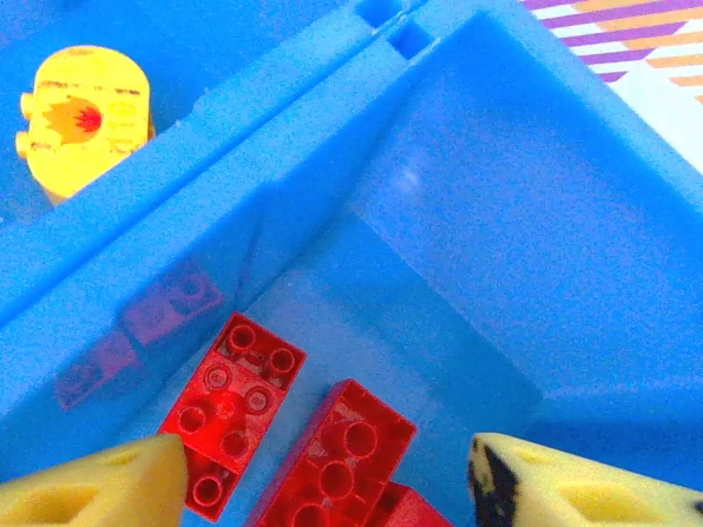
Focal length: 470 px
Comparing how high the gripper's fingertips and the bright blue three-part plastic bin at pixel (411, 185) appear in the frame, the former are lower.
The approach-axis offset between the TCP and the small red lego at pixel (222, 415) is 5.5 cm.
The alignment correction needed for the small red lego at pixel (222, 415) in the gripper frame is 3.5 cm to the left and 3.8 cm down.
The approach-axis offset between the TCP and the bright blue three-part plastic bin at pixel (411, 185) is 10.1 cm.
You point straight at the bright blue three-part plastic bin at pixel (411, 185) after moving 3.1 cm to the right and 3.0 cm up.
